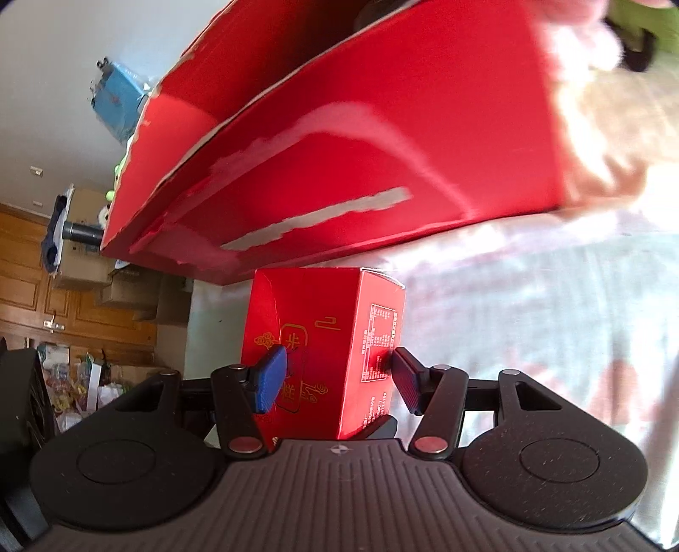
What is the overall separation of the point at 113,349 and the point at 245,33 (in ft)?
6.765

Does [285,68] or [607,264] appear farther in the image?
[285,68]

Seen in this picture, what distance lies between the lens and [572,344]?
113mm

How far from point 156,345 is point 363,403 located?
6.995 ft

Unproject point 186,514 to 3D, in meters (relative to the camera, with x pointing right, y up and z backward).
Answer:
(-0.024, -0.038, -0.034)

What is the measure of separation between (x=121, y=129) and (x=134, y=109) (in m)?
0.104

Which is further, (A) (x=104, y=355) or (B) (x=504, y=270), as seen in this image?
(A) (x=104, y=355)

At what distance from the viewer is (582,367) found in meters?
0.108

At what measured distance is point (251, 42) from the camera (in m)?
0.197

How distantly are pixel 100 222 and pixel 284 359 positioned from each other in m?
0.935

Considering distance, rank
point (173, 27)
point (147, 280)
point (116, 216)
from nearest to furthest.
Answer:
1. point (116, 216)
2. point (173, 27)
3. point (147, 280)

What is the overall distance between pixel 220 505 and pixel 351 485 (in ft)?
0.073

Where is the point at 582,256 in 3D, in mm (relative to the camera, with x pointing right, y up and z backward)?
(112, 8, -115)

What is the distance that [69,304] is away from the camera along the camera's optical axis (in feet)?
4.591

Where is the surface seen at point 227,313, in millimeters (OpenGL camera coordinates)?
(-104, -36, -277)

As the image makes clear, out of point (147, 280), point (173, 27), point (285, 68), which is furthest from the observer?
point (147, 280)

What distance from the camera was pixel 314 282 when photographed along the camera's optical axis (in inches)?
4.99

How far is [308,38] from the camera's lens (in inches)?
7.81

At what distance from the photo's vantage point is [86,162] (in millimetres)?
817

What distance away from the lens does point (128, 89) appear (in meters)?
0.524

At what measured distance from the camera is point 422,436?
0.191ft

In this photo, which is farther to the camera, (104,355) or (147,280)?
(104,355)

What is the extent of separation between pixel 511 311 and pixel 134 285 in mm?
1116
